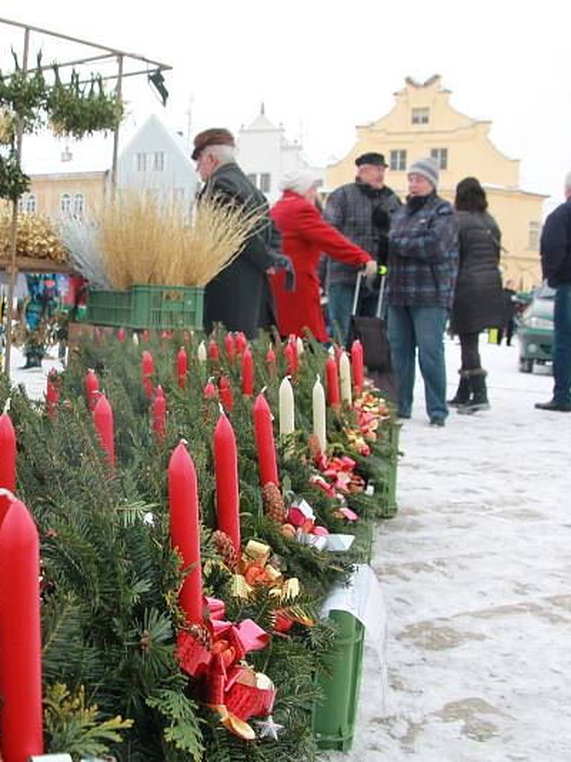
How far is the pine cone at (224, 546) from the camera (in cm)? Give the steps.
Opposite edges: (214, 530), (237, 564)
Physical size ≈ 6.5 cm
Size in pixels = √((237 − 214)² + (564 − 530)²) = 41 px
Focal length ≈ 950 px
Depth = focal length × physical size / size in pixels = 950 × 6.5 / 41 = 150.6 cm
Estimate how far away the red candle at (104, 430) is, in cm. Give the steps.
Opposite edges: (102, 394), (110, 465)
Physical size ≈ 12.3 cm
Size in pixels = √((110 − 102)² + (465 − 394)²) = 71 px
Depth = focal length × physical size / size in pixels = 950 × 12.3 / 71 = 164.6 cm
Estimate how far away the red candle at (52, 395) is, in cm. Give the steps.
Opposite edges: (52, 367), (51, 418)
Physical size ≈ 11.5 cm
Size in pixels = √((52 − 51)² + (418 − 367)²) = 51 px
Depth = focal length × physical size / size in pixels = 950 × 11.5 / 51 = 214.2 cm
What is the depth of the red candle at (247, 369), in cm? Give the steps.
Opposite edges: (247, 347), (247, 396)
Physical size ≈ 15.4 cm
Size in pixels = 396 − 347 = 49 px
Depth = focal length × physical size / size in pixels = 950 × 15.4 / 49 = 298.6 cm
